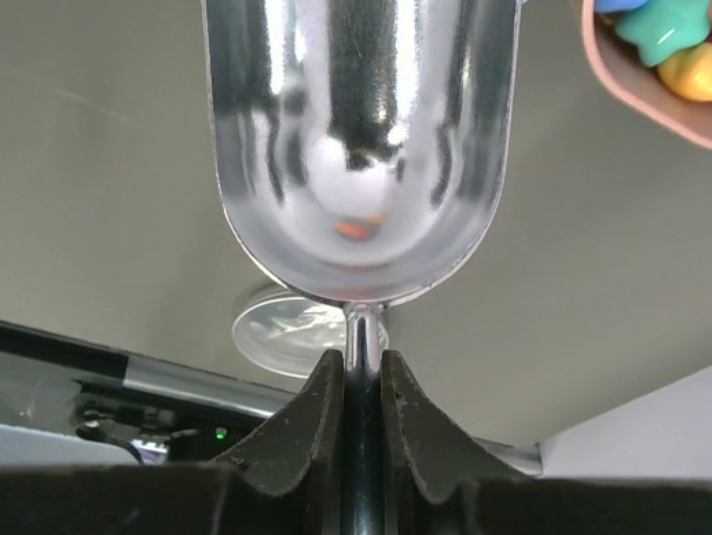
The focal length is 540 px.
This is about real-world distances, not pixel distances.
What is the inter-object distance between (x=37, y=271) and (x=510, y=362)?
276mm

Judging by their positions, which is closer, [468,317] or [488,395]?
[468,317]

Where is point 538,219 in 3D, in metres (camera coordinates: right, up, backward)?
(0.082, 0.022, -0.240)

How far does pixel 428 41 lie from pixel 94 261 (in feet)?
0.76

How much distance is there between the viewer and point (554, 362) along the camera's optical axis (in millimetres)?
343

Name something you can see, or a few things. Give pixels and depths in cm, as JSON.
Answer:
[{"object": "pink tray", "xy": [654, 116], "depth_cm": 14.5}, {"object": "metal scoop", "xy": [360, 118], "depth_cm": 9.9}]

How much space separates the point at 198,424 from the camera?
39.7cm

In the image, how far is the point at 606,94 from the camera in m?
0.19

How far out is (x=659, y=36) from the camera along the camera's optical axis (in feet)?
0.47

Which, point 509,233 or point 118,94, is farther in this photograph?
point 509,233

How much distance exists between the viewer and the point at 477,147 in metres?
0.10

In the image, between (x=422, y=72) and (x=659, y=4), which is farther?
(x=659, y=4)

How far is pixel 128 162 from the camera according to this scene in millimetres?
221

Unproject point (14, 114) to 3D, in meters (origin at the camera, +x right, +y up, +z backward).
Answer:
(-0.126, 0.056, -0.205)

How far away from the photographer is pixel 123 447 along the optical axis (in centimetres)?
42.6

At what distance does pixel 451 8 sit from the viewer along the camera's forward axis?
9.4cm

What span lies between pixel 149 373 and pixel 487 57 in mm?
338

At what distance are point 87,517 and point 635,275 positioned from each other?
28.7cm
